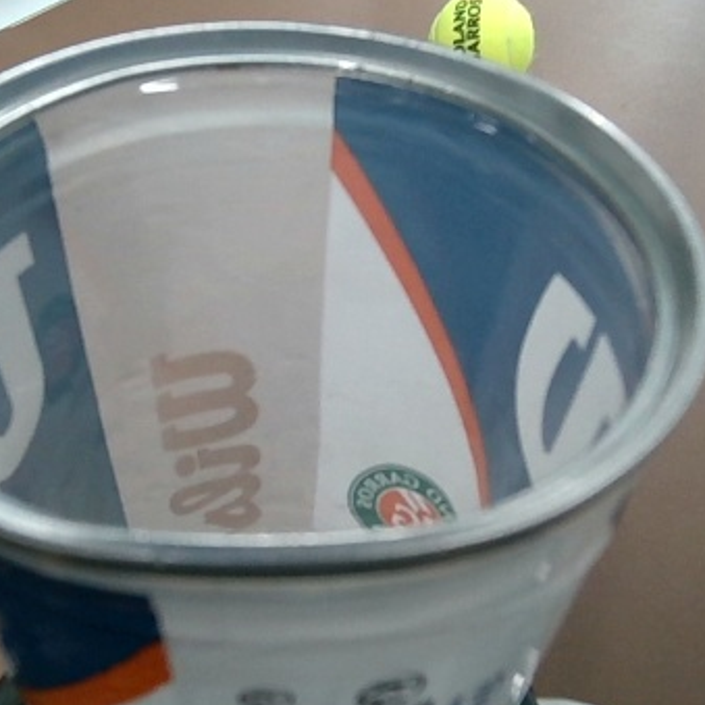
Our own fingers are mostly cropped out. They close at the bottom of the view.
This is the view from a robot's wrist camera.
What do the fingertips have to move, sideways, up/down and forward/back, to reach the can at (x=279, y=342)?
Answer: right: 0.2 centimeters / up: 6.8 centimeters / back: 0.2 centimeters
